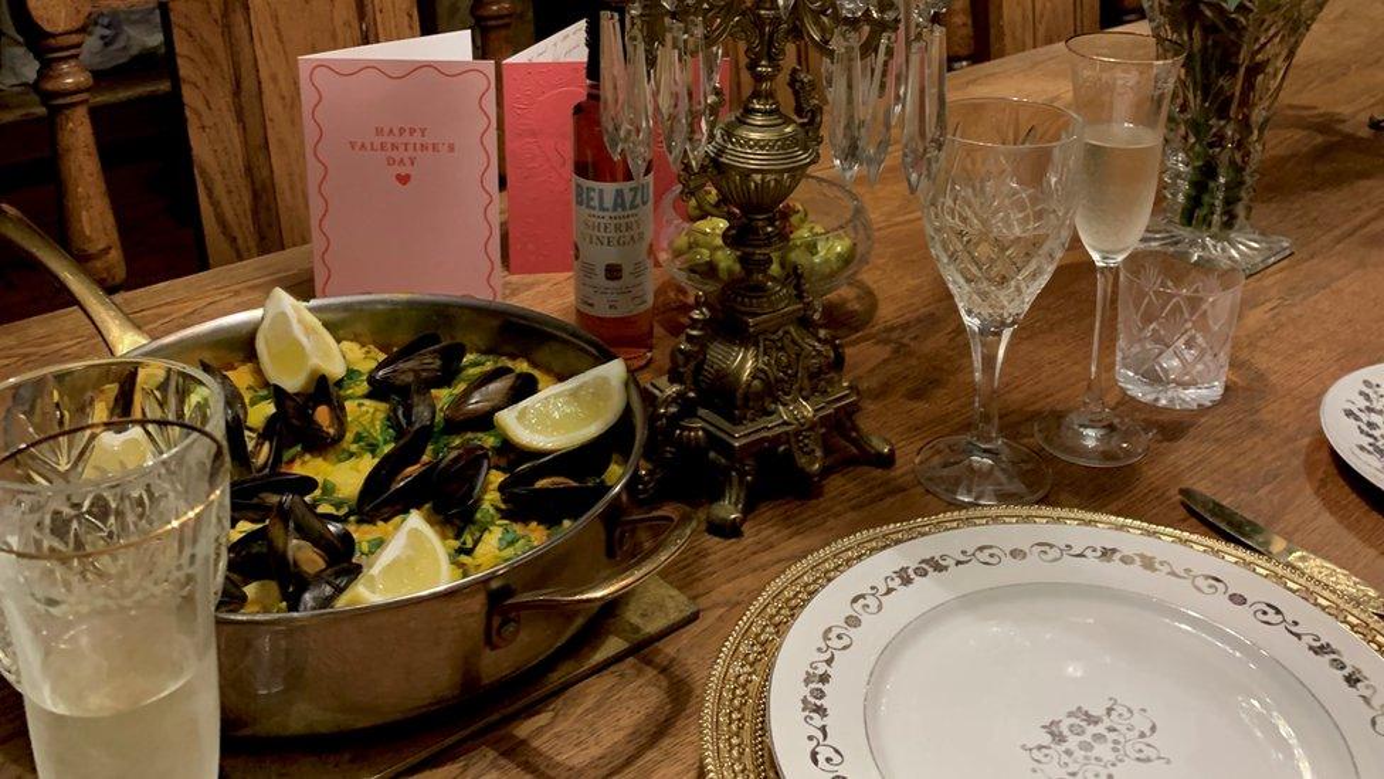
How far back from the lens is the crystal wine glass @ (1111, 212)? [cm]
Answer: ~108.9 cm
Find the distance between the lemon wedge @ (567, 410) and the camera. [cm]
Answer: ~103.4 cm
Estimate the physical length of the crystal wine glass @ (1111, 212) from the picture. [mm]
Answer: ~229 mm
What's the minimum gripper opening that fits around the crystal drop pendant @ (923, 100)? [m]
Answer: ~0.019 m
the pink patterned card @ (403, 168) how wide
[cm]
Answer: ~14.3 cm
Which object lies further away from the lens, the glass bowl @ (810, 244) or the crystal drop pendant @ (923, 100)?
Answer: the glass bowl
